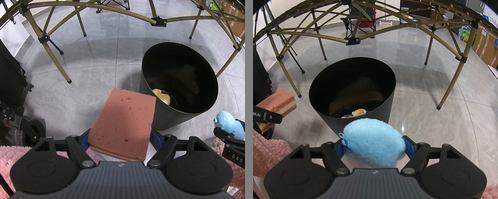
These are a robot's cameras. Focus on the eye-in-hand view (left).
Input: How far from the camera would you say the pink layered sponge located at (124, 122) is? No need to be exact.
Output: 5 inches
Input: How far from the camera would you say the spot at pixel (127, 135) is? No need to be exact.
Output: 5 inches
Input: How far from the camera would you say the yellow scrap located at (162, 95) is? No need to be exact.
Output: 17 inches
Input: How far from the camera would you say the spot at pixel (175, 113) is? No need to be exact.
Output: 9 inches
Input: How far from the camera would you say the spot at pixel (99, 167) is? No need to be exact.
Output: 2 inches
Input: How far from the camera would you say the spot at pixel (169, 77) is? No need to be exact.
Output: 17 inches
